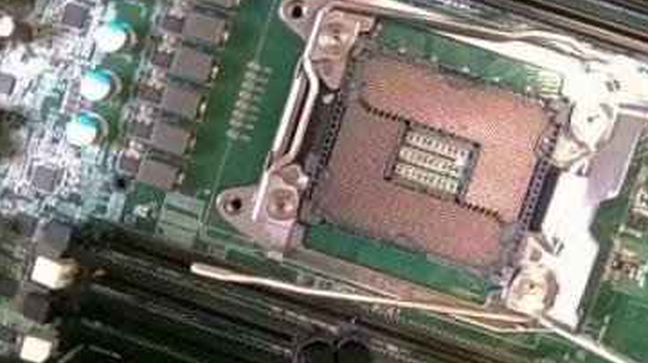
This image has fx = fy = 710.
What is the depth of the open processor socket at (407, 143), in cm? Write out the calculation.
True span ≈ 8.4 cm
Edges: (287, 106), (598, 204)
Apparent span = √((598 - 287)² + (204 - 106)²) = 326 px
Depth = focal length · true span / apparent span = 710 · 8.4 / 326 = 18.3 cm
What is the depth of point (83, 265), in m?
0.190
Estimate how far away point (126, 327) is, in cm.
19.7
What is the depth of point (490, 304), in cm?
19.1
